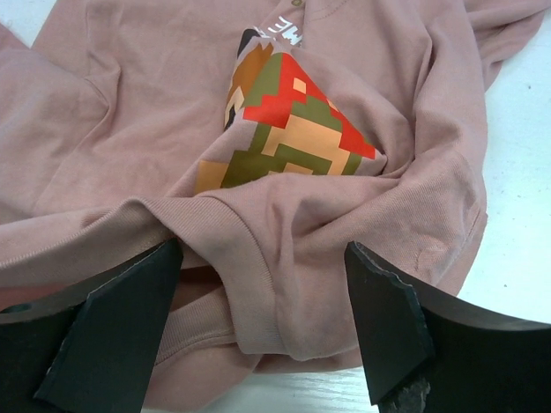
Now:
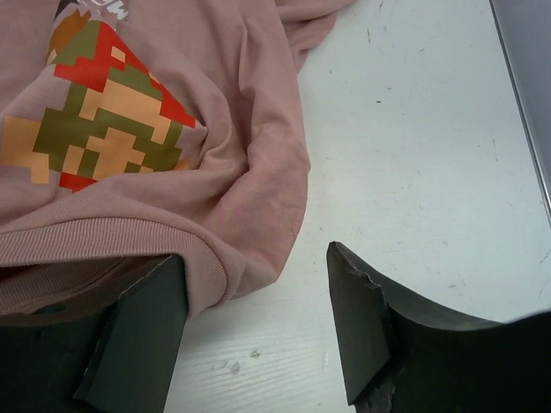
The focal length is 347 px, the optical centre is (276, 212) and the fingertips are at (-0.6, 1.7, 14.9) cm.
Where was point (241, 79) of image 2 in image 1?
[416, 100]
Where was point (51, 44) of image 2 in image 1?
[235, 80]
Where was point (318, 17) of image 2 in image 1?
[519, 19]
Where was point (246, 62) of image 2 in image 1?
[424, 79]
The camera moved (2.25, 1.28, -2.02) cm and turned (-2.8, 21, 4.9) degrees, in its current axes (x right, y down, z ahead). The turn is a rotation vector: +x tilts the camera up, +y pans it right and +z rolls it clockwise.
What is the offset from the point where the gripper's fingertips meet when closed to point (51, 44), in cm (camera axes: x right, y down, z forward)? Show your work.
Match in image 1: (235, 80)
Lens distortion: too large to triangulate
Depth: about 19.0 cm
Right of the camera: about -12.5 cm
Down from the camera: about -9.3 cm
From the fingertips = (right, down, depth) - fingertips = (-12.5, -9.3, 19.0) - (-0.6, 1.7, 14.9) = (-11.9, -11.0, 4.1) cm
Would closing now pinch that exact spot? no
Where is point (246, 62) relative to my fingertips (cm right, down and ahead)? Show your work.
Match in image 1: (424, 79)
Lens distortion: small
Corrected for the turn = (424, 79) rotated by (2.8, -21, -4.9) degrees = (279, 64)
Parallax in x = 279 - 246 = 33 px
Pixels from centre = 279 - 276 = 3 px
Depth = (focal length * move right - pixels from centre * move ahead) / parallax = (347 * 2.25 - 3 * (-2.02)) / 33 = (780.75 - (-6.06)) / 33 = 786.81 / 33 = 23.8 cm
Right of the camera = (x - centre x) * depth / focal length = (246 - 276) * 23.8 / 347 = -2.1 cm
Down from the camera = (y - centre y) * depth / focal length = (62 - 212) * 23.8 / 347 = -10.3 cm
From the fingertips = (right, down, depth) - fingertips = (-2.1, -10.3, 23.8) - (-0.6, 1.7, 14.9) = (-1.5, -12.0, 8.9) cm
Would closing now pinch that exact spot? no
